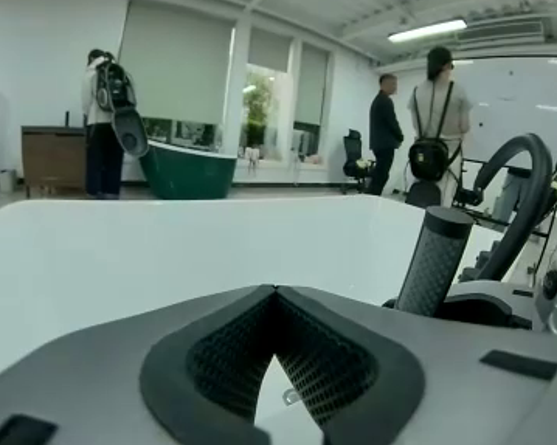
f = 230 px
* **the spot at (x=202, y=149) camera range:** 11 ft
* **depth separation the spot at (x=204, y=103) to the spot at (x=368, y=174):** 3 ft
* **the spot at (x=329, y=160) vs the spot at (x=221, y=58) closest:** the spot at (x=221, y=58)
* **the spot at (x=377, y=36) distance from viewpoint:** 10 ft
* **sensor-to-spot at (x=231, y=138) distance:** 11 ft
